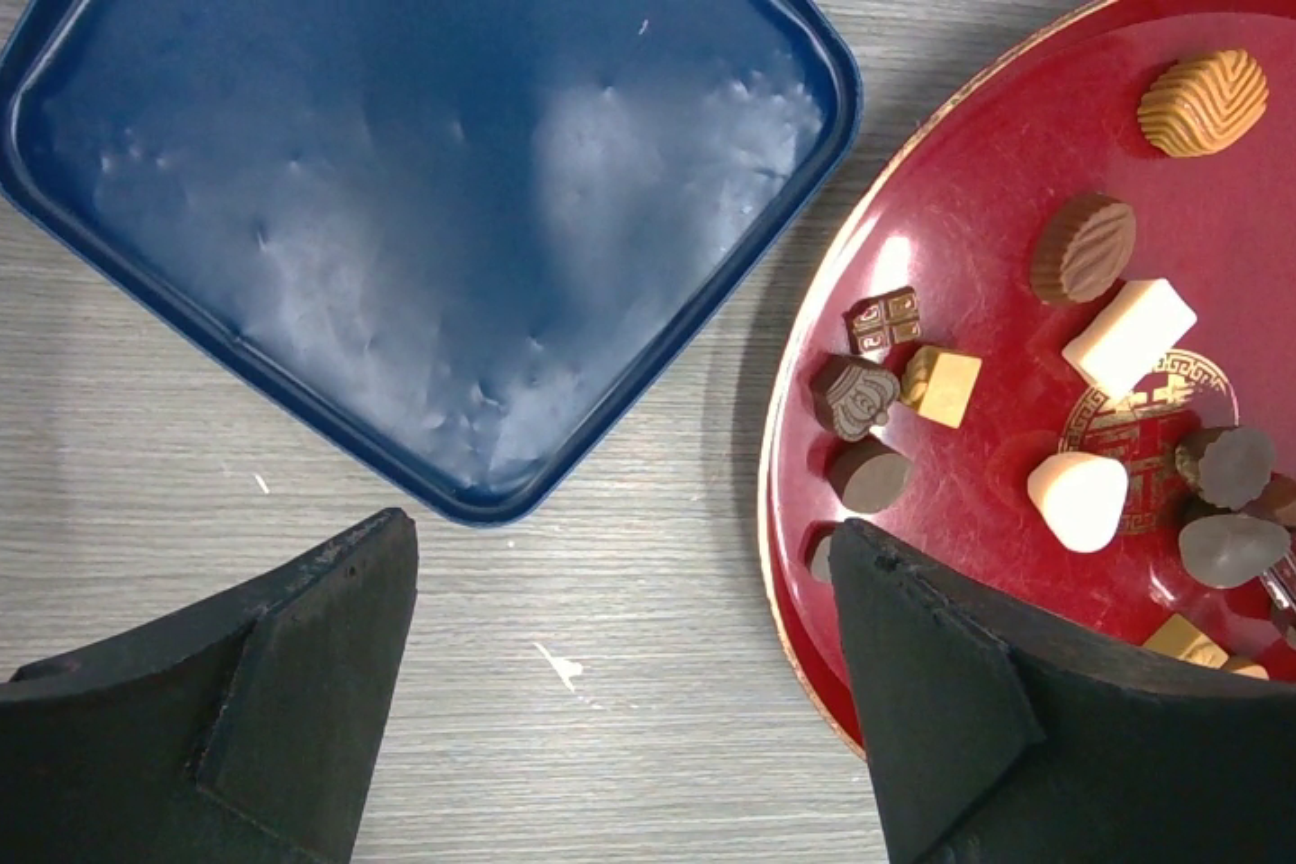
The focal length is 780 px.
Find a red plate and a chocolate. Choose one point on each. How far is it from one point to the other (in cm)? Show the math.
Red plate: at (1266, 216), depth ~ 26.0 cm
Chocolate: at (1086, 243), depth ~ 24.0 cm
Gap across the image ~ 7.4 cm
Depth gap = 26.0 - 24.0 = 2.0 cm
Straight-line distance = sqrt(gap across the image**2 + depth gap**2) = sqrt(7.4**2 + 2.0**2) = 7.7 cm
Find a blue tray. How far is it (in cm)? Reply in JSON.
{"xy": [440, 198], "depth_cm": 23.0}
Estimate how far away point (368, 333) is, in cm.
23.9
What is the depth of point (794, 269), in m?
0.250
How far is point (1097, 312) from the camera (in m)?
0.262
